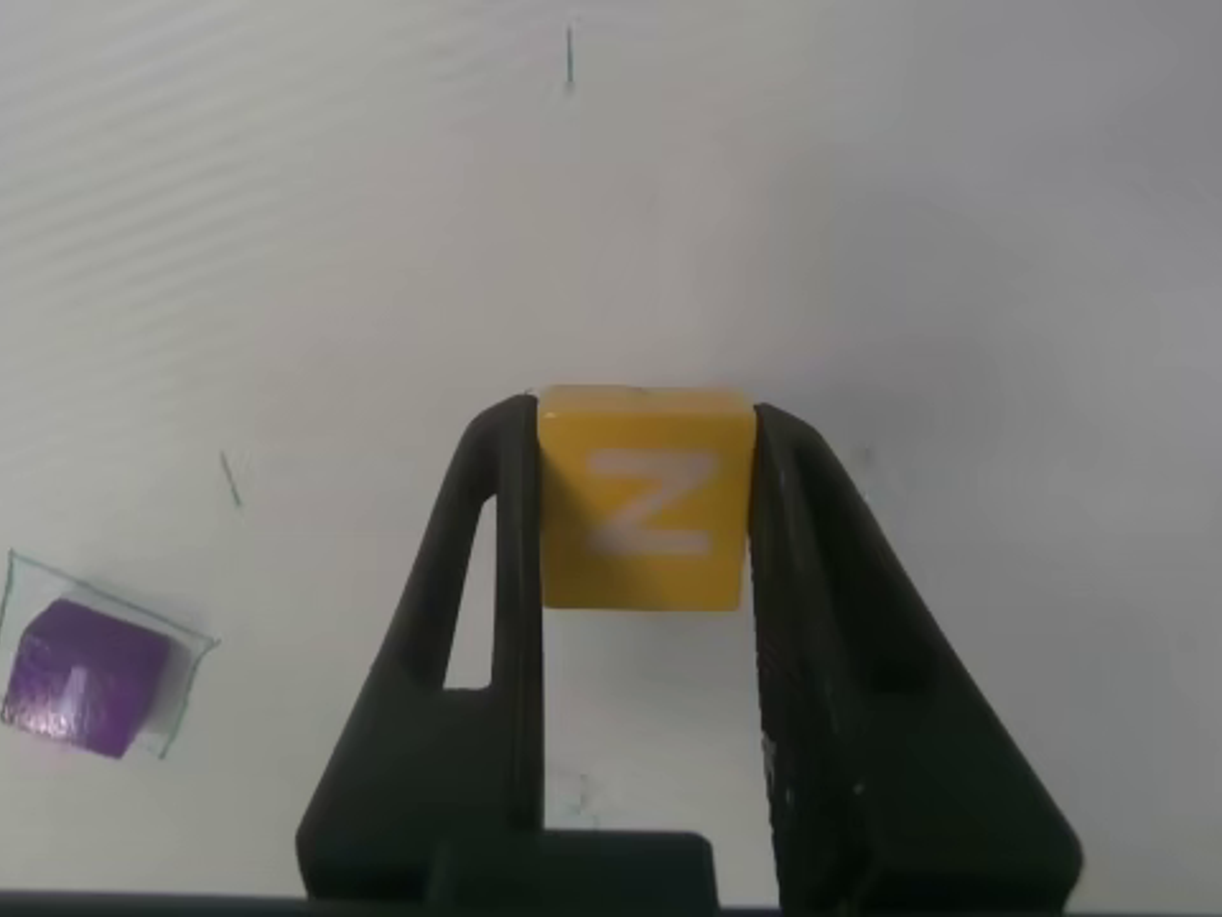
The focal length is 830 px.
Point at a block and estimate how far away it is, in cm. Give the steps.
Position in the image: (90, 661)
Edges: (15, 654), (152, 700)
Span in the image = √((152 - 15)² + (700 - 654)²) = 145 px
True span ≈ 3.3 cm
Distance from the camera = focal length × true span / span in the image = 830 × 3.3 / 145 = 18.9 cm
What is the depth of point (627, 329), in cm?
18.3
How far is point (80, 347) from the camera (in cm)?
18.1
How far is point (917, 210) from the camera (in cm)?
17.4
